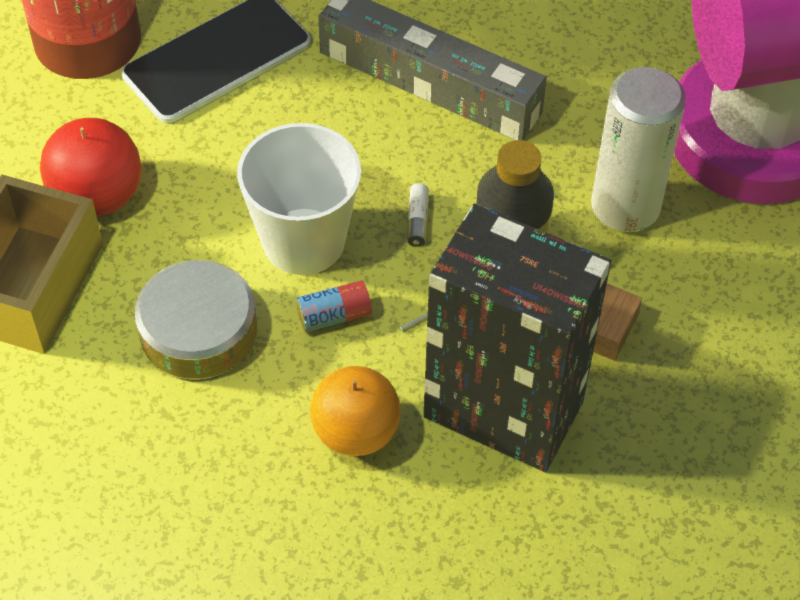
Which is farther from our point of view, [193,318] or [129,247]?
[129,247]

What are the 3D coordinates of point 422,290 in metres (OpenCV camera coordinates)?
(0.017, -0.007, 1.224)

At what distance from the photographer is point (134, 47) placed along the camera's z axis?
1.346 metres

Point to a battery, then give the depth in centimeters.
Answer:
(334,306), 118.7 centimeters

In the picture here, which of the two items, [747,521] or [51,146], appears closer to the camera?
[747,521]

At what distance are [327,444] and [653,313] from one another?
0.267 metres

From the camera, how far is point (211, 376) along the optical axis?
117.5 centimetres

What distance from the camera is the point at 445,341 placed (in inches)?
42.10

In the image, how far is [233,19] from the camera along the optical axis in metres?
1.363

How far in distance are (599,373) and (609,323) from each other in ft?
0.121

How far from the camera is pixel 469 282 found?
39.91 inches

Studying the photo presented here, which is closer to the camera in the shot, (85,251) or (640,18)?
(85,251)

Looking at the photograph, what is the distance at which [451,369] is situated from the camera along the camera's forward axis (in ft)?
3.587

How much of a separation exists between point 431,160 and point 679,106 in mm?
222

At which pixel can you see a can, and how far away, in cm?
(637,148), 116.9 cm

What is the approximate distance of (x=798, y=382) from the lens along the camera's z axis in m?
1.183

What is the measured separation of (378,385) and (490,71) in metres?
0.301

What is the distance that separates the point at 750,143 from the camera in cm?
125.6

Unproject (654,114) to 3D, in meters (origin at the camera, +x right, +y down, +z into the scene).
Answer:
(0.176, -0.128, 1.146)
